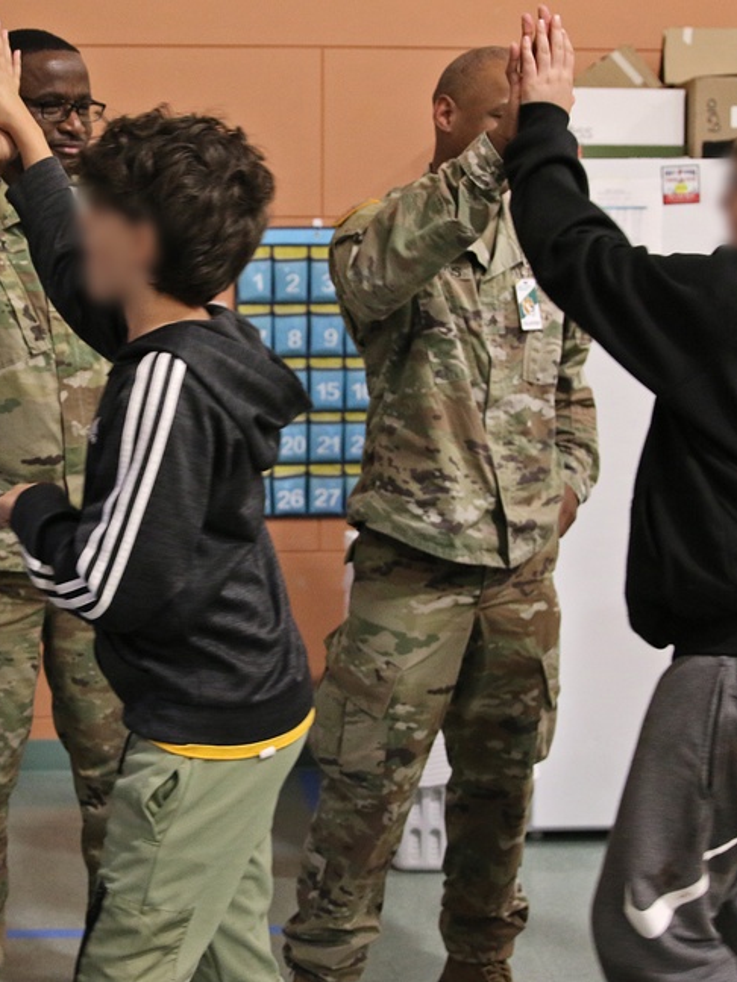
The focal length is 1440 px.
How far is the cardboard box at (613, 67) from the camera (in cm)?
363.3
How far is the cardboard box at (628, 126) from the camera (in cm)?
353.9
